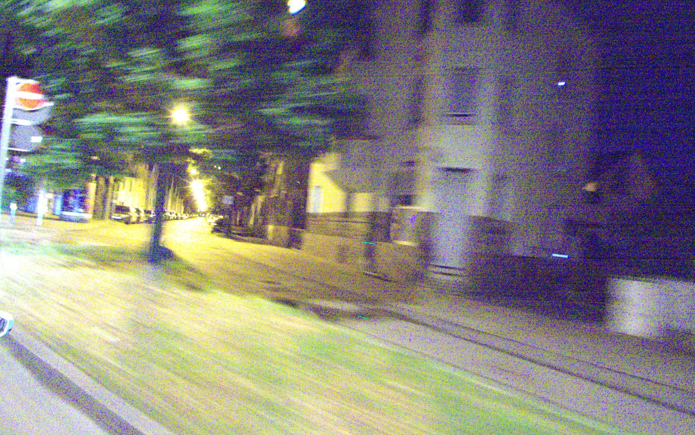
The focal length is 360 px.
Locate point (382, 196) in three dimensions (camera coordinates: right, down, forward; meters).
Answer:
(1.23, -1.10, 13.35)

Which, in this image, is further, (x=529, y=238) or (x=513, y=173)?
(x=529, y=238)

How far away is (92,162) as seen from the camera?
6.63 meters

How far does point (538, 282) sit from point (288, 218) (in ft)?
51.7

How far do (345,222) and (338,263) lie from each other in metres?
1.72

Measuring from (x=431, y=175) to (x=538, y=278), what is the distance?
5697mm

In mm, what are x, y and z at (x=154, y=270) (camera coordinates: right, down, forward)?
(-3099, 661, 5680)

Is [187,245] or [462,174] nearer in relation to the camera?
[462,174]

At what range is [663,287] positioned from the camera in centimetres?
695

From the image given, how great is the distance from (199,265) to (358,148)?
23.1ft

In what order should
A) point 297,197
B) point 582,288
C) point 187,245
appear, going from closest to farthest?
point 582,288 → point 187,245 → point 297,197

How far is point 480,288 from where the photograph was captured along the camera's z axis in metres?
10.8

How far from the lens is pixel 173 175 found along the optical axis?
5.86m

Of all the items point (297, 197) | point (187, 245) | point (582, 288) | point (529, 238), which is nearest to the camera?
point (529, 238)

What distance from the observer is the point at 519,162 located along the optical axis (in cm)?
1183

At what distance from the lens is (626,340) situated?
7151 mm

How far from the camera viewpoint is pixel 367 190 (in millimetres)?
13952

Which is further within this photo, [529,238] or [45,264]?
[529,238]

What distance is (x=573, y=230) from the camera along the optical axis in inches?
583

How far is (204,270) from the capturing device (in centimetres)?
1040

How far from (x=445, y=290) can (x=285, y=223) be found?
16.1m

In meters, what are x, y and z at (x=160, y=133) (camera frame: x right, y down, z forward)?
(-2.72, -1.31, 5.17)

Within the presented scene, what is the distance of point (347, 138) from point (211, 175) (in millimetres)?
2312
